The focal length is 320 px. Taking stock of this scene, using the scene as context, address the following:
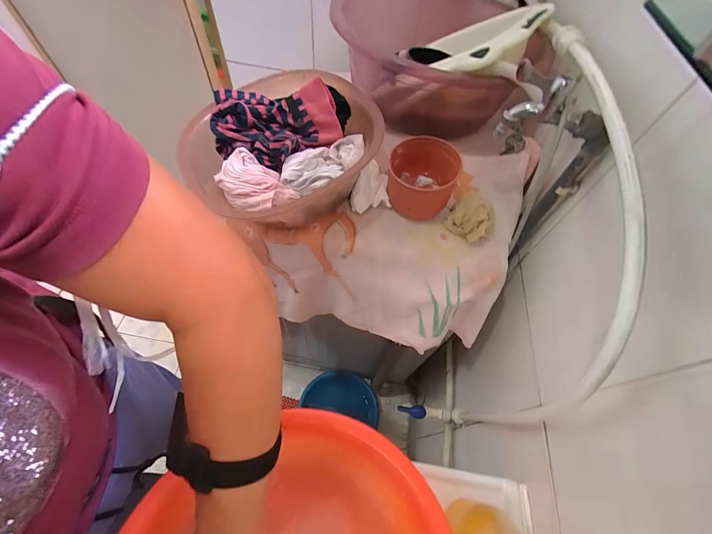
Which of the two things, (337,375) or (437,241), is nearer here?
(437,241)

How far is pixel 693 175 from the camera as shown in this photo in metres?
0.291

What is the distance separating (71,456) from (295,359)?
34.85 inches

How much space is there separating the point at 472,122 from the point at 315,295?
1.436 feet

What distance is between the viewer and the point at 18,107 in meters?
0.130

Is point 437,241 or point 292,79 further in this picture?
point 292,79

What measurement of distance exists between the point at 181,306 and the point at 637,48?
0.570 m

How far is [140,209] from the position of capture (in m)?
0.164

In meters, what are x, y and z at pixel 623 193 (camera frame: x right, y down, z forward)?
(0.248, -0.068, 0.292)

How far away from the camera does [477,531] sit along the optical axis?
0.376 meters

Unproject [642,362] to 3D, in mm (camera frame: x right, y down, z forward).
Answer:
(305, 101, 336)

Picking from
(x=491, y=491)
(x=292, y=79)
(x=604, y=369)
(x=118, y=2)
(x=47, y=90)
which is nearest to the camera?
(x=47, y=90)

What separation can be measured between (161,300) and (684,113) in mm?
485

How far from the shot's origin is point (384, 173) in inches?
21.47

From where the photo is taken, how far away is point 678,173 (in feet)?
0.996

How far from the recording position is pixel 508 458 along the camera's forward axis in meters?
0.662

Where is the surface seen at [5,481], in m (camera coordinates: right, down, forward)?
(-0.201, 0.123, 0.181)

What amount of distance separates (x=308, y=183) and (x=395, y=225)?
148 mm

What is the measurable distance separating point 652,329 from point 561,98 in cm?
27.4

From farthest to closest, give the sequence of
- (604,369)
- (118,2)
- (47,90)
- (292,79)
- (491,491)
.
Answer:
(118,2), (292,79), (491,491), (604,369), (47,90)

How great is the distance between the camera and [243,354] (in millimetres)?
208

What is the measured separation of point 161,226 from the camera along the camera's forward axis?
0.171m

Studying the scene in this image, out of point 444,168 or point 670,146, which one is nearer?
point 670,146
